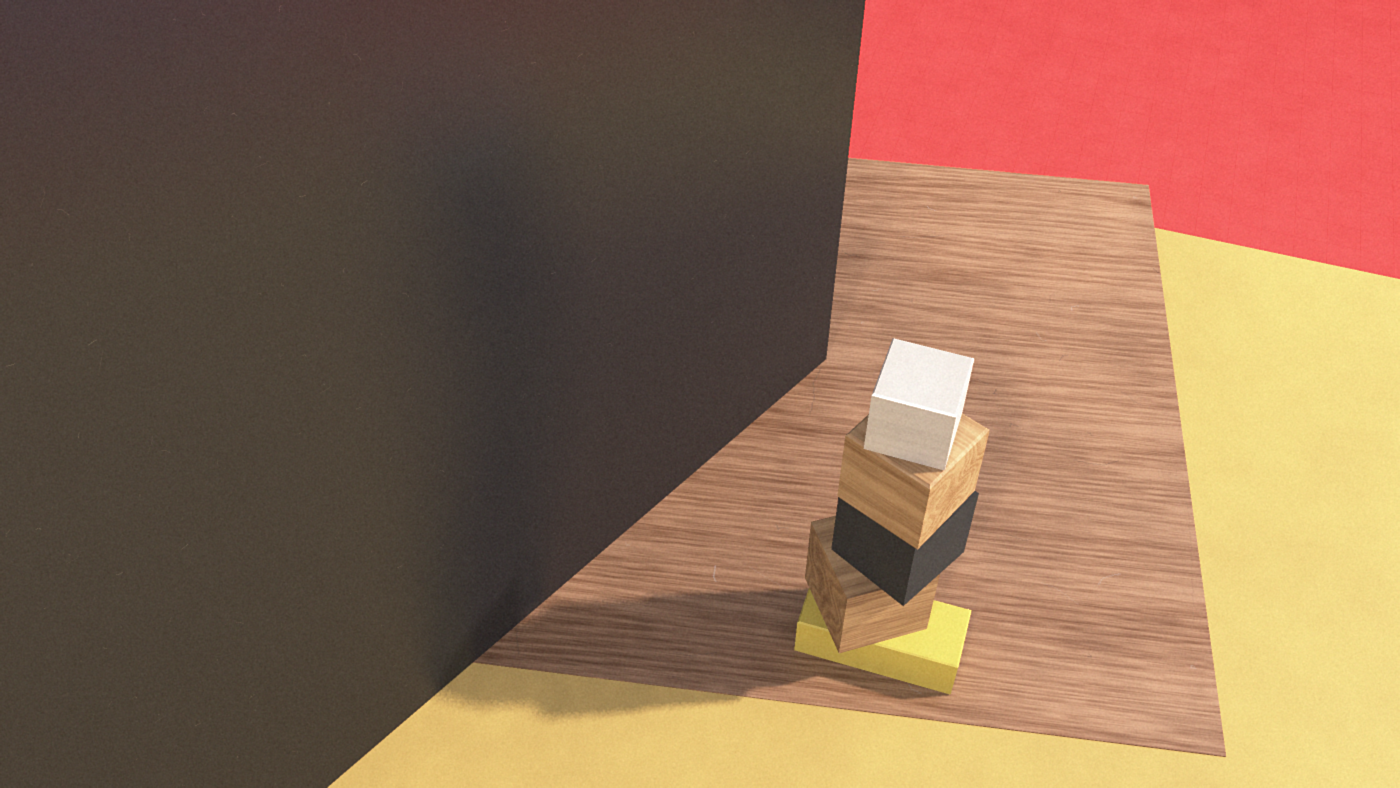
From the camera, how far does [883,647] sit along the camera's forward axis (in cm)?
48.8

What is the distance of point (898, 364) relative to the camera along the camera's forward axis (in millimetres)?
410

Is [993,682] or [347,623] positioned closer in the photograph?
[347,623]

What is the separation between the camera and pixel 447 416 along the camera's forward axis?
0.414 meters

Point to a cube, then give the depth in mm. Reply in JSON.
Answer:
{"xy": [917, 403], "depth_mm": 399}

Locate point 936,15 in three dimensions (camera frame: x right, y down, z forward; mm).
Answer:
(384, -614, 2220)

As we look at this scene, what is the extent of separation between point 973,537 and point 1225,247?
0.230 m

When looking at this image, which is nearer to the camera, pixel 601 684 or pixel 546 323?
pixel 546 323

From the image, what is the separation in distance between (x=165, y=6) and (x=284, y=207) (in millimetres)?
61

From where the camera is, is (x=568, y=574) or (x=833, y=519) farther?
(x=568, y=574)

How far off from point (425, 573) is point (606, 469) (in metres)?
0.086

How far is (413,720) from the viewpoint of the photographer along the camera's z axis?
0.488 metres

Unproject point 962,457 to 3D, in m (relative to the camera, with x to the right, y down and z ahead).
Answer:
(0.081, 0.019, 0.420)

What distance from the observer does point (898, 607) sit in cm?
47.5

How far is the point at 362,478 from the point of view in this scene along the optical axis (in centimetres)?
39.8

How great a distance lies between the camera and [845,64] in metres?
0.491

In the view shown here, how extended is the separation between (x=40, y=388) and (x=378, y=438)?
0.111 meters

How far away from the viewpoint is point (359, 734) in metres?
0.469
